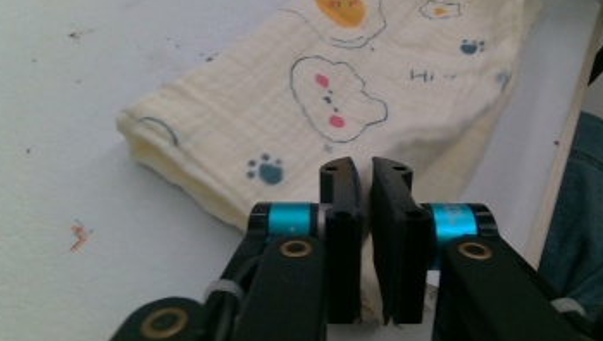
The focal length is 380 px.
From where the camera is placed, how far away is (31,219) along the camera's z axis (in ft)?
0.49

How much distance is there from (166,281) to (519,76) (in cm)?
22.5

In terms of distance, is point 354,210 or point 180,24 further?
point 180,24

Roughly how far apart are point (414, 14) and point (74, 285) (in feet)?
0.77

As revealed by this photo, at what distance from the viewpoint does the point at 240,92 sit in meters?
0.17

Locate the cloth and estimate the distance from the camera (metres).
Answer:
(331,86), 0.190 metres

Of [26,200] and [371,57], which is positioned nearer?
[26,200]

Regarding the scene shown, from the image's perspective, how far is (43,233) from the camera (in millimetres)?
145

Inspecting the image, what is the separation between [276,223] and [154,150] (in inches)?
3.46

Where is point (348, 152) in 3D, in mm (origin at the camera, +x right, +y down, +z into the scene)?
(21, -8, 166)

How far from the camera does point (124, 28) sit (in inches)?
9.07

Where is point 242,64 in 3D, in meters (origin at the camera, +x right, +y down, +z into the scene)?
(-0.028, -0.050, 0.179)

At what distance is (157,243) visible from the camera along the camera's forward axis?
145 millimetres

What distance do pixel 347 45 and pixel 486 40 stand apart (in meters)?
0.09

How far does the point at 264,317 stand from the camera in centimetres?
5.3

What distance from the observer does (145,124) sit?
0.15 meters

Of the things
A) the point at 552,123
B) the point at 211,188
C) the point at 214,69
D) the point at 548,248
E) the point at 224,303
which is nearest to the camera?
the point at 224,303

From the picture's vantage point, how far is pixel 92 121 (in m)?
0.18
